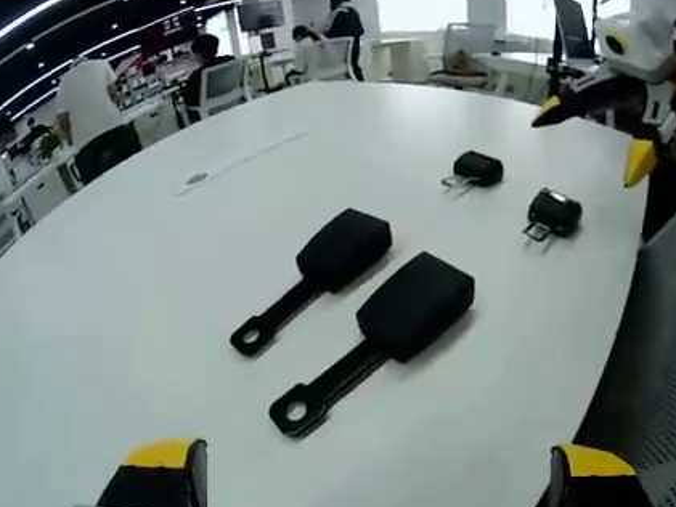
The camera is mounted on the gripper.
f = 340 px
is pixel column 188, row 347 more distant from the lens than pixel column 150, row 103
Format: JSON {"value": false}
I want to know how far pixel column 432, row 265 is from pixel column 188, row 347. (Unit: cm) Format: JSON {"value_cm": 19.0}
distance from pixel column 252, row 13 to pixel column 129, row 236, in cm? Format: JSON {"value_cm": 364.7}
the camera and pixel column 631, row 164 more than 10 centimetres apart? Format: JSON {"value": true}
I'm wondering how far pixel column 631, row 164 is from pixel column 453, row 52. (Unit: cm) Format: JSON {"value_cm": 280.8}
